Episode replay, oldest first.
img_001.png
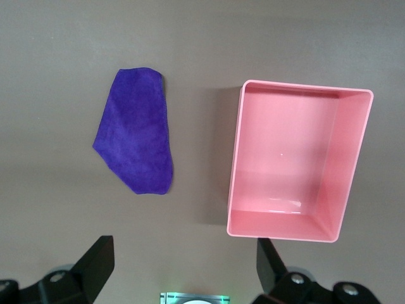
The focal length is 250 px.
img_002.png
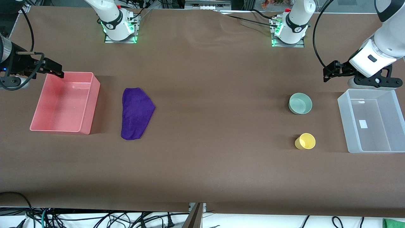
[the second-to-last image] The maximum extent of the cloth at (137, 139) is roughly 29.1 cm.
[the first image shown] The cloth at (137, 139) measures 16.9 cm across.
